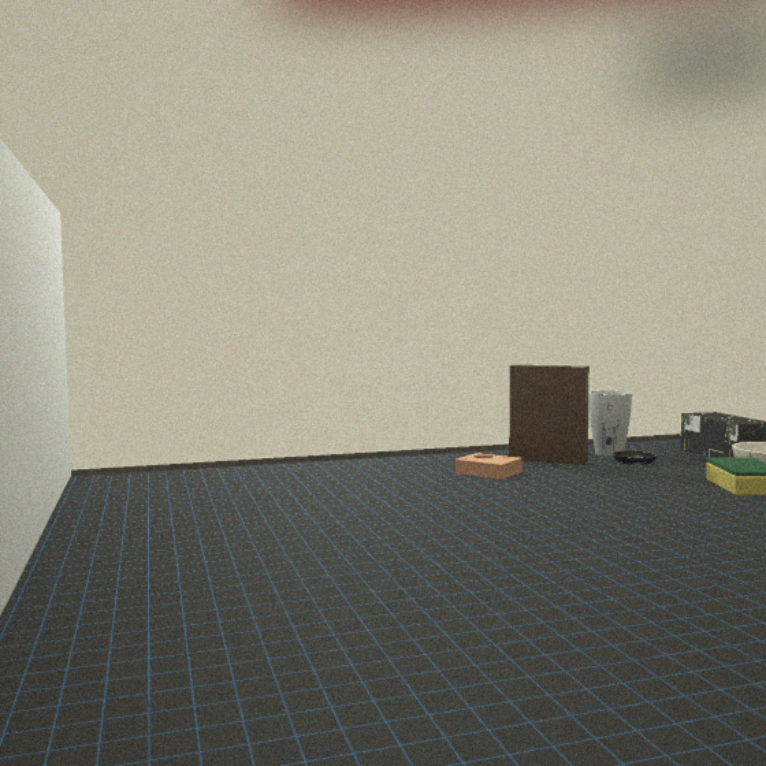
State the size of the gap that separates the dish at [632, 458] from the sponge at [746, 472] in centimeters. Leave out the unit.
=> 12.1
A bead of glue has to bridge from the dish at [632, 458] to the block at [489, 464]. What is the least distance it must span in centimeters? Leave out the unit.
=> 17.6
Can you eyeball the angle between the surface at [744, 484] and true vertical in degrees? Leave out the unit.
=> 1
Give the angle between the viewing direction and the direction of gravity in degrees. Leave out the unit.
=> 85
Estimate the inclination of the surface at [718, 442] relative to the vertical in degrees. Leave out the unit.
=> 0
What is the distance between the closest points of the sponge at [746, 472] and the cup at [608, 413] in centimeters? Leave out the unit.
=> 20.2
